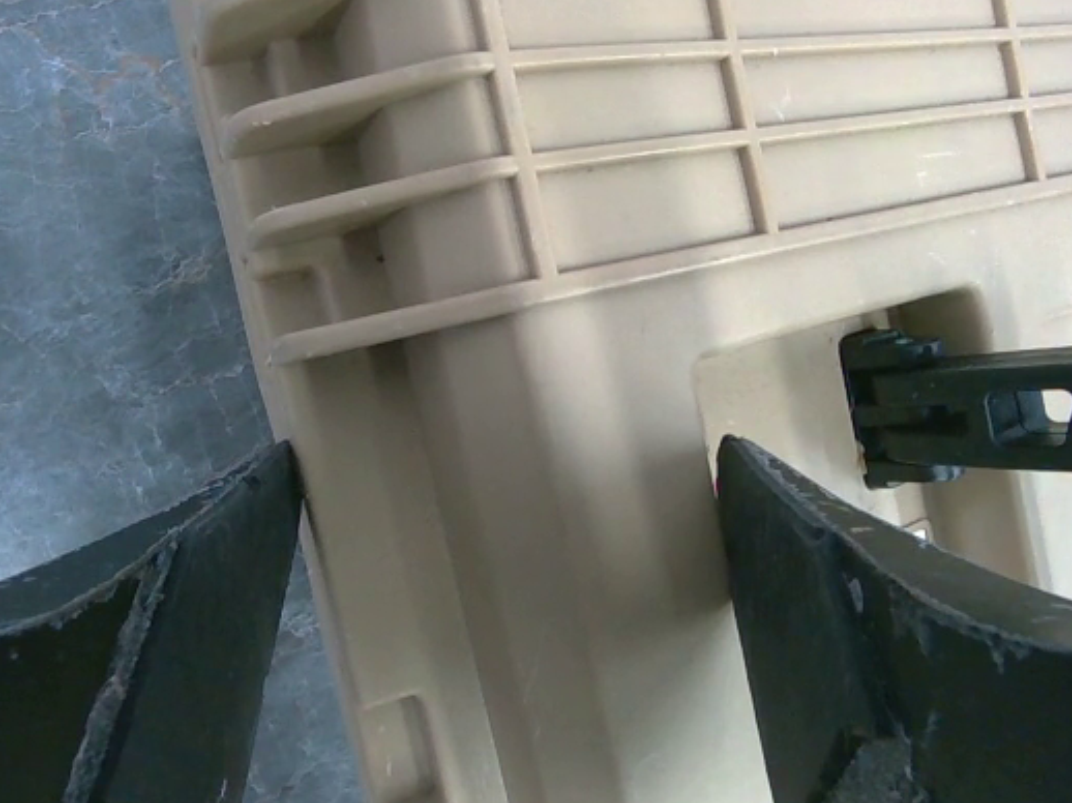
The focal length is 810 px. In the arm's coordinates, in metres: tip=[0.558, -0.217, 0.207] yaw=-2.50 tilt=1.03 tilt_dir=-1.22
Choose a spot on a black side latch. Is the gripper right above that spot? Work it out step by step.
Black side latch: at (936, 414)
Where the gripper would land: (508, 463)
Offset right in the picture ≈ 0.088 m
Offset up in the picture ≈ 0.009 m
Picture right, in the arm's axes = (cos(yaw), sin(yaw)) = (cos(-2.50), sin(-2.50)) = (-0.801, -0.598)
Picture up, in the arm's axes = (-sin(yaw), cos(yaw)) = (0.598, -0.801)
Move = offset right * picture right + offset up * picture up = 0.088 * (-0.801, -0.598) + 0.009 * (0.598, -0.801) = (-0.065, -0.060) m
Target = tip + move = (0.558, -0.217) + (-0.065, -0.060) = (0.493, -0.277) m
Distance to move = sqrt((-0.065)^2 + (-0.060)^2) = 0.088 m
Lined up (within 0.02 m)? 0.088 >= 0.02, so no
